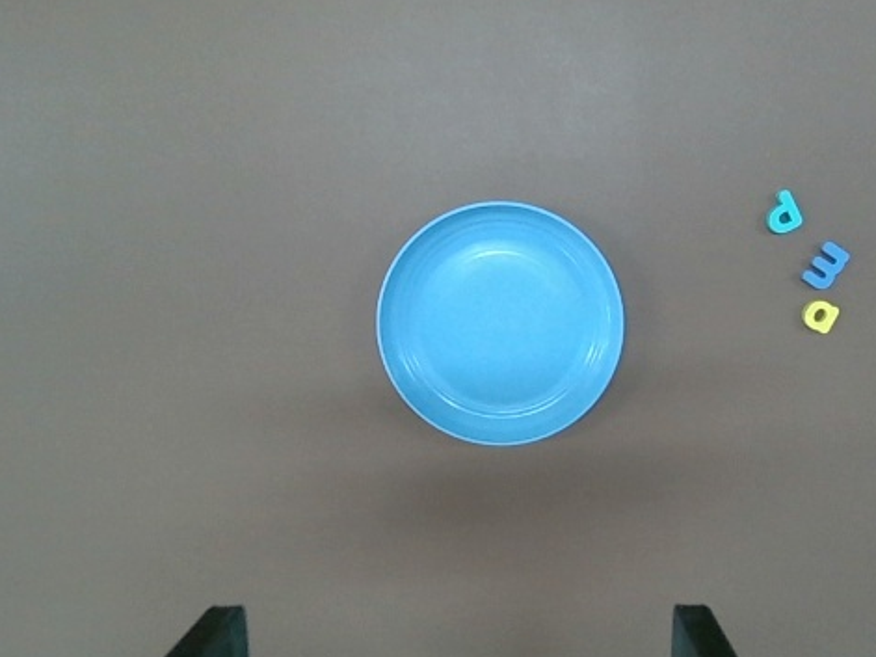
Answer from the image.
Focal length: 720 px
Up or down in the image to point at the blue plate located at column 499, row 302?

up

